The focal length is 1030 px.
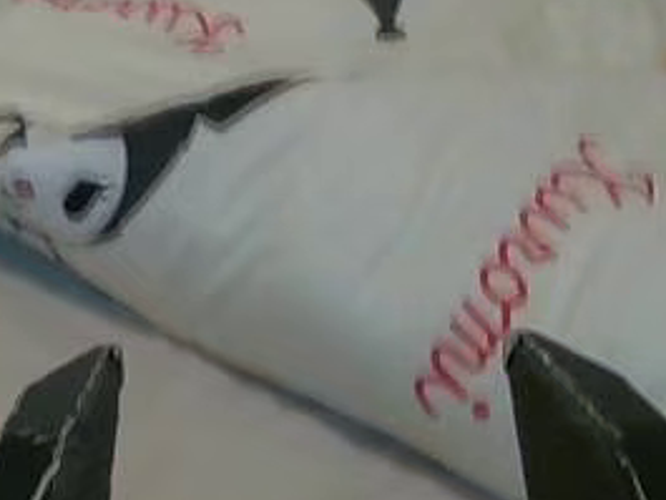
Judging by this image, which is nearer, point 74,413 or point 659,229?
point 74,413

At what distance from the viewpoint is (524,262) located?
41.5 centimetres

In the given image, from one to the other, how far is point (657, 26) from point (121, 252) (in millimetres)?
390

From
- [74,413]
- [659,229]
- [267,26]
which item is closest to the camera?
[74,413]

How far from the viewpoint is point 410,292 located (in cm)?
41.5

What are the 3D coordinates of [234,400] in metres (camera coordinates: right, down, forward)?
(-0.044, 0.067, 0.460)

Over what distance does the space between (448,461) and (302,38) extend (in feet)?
0.943

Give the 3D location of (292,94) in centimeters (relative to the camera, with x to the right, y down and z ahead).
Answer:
(-1.8, -6.8, 44.5)

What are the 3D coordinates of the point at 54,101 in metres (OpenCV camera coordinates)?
(-0.144, -0.077, 0.516)

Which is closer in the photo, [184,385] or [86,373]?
[86,373]

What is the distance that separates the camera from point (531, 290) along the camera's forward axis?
410mm

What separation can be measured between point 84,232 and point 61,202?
0.65 inches

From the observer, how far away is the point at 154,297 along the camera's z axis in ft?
1.492

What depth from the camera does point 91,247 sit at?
45.0cm

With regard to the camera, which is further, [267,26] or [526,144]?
[267,26]

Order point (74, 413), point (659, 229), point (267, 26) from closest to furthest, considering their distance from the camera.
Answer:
point (74, 413) → point (659, 229) → point (267, 26)

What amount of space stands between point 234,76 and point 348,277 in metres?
0.197

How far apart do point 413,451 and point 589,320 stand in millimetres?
101

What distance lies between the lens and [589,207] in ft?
1.412

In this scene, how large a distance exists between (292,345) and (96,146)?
0.396 ft

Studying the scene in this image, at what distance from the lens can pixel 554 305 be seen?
407 millimetres

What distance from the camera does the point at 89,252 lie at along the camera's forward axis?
17.77 inches

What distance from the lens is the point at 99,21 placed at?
58.7 centimetres
